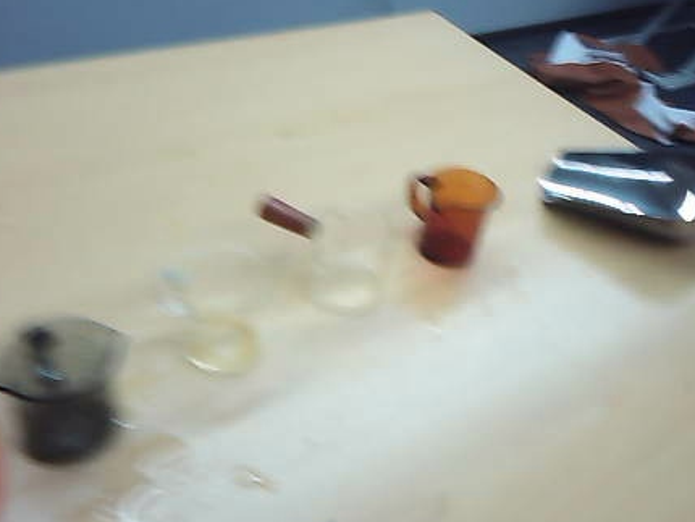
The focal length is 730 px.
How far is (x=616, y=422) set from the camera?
1.580 ft

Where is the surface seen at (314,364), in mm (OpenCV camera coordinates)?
(-22, 69, 491)

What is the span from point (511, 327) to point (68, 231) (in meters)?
0.34

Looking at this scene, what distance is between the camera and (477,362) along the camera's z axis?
1.670 ft

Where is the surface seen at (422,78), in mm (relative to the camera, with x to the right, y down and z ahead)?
(87, -211, 848)

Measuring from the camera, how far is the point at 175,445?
430 mm

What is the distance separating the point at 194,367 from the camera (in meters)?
0.48

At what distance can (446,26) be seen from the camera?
978mm

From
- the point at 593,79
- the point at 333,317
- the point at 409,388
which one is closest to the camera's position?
the point at 409,388

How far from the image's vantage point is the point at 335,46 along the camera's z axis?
0.88 meters

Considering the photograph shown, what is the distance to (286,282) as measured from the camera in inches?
21.70

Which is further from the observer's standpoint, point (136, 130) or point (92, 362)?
point (136, 130)

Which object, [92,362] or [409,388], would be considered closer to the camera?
[92,362]

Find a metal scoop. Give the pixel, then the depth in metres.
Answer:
(650,193), 0.651 metres

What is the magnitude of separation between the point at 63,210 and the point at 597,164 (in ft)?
1.55

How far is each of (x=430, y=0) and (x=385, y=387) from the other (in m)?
2.38

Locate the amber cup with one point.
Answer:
(454, 214)

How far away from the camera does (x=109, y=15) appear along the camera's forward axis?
1.97 metres

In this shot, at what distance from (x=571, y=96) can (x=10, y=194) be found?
2433 mm
